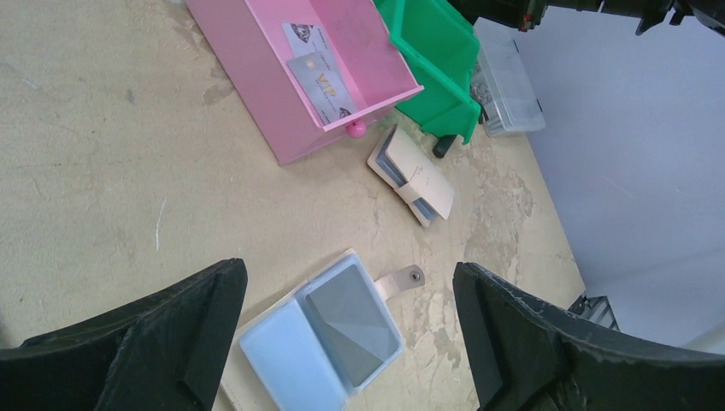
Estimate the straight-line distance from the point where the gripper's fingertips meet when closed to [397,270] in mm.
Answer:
244

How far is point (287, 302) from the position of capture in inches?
11.19

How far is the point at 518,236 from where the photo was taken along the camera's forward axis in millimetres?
561

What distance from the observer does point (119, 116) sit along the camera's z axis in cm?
26.0

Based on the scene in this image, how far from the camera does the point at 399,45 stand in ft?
1.194

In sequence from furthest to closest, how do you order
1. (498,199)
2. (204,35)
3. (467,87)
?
1. (498,199)
2. (467,87)
3. (204,35)

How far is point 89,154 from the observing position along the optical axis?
9.53 inches

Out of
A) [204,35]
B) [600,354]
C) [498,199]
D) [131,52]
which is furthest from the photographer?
[498,199]

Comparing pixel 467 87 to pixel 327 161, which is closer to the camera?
pixel 327 161

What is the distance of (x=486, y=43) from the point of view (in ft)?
1.940

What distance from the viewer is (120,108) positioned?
0.860 ft

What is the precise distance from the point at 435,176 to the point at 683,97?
1.452 ft

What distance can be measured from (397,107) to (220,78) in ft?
0.702

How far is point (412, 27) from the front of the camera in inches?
18.20

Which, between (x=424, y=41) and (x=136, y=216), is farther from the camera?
(x=424, y=41)

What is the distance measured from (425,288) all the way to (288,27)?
0.311m

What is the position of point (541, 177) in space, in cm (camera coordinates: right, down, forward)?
(32.0, -5.4, 67.4)

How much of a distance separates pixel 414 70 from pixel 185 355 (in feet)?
1.170

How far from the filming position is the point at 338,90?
398 mm

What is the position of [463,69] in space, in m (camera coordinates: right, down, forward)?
(0.135, -0.192, 0.514)

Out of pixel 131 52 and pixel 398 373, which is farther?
pixel 398 373

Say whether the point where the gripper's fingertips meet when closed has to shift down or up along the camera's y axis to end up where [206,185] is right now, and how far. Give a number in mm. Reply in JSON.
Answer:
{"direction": "up", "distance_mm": 41}

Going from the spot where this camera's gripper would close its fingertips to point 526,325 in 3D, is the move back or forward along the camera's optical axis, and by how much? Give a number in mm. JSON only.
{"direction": "back", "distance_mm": 64}

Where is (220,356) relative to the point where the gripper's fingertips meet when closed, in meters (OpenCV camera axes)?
(-0.042, 0.026, -0.025)

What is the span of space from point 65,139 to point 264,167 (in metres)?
0.136

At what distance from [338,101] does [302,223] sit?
0.144 metres

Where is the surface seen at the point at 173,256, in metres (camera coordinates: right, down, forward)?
(-0.136, 0.034, 0.256)
